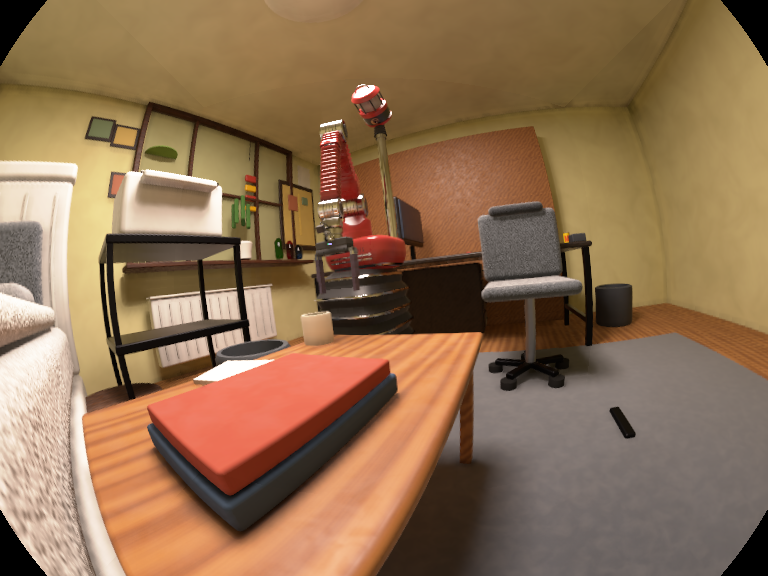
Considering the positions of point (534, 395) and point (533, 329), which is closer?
point (534, 395)

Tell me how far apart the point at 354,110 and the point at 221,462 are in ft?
10.678

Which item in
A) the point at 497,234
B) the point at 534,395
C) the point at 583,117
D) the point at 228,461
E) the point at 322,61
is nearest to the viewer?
the point at 228,461

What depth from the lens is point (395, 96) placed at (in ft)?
7.785

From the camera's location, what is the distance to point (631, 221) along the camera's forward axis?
2.146m

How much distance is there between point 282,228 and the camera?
3156 millimetres

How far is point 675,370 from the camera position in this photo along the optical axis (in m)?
0.743

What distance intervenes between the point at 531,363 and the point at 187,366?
8.902ft

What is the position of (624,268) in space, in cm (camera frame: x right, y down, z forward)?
(284.5, -23.1, 225.0)

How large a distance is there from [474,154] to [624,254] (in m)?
2.179

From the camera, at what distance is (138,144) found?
139.0 centimetres

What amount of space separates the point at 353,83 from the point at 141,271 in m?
2.569

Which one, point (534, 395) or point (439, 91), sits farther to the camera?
point (439, 91)

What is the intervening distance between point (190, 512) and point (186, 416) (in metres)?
0.109

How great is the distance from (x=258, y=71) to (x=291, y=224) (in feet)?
6.542

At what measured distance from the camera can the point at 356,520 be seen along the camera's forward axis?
154mm

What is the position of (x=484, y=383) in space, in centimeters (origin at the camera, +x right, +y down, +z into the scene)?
(54.9, 52.1, 132.5)

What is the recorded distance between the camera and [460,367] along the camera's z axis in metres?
0.482

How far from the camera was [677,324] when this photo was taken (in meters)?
1.285

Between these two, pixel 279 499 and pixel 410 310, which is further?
pixel 410 310

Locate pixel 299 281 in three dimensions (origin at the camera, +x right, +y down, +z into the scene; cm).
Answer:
(-113.5, -8.7, 346.8)

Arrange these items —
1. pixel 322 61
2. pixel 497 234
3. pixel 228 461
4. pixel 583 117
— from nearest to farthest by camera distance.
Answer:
pixel 228 461 → pixel 497 234 → pixel 322 61 → pixel 583 117

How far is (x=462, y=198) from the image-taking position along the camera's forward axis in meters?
2.807
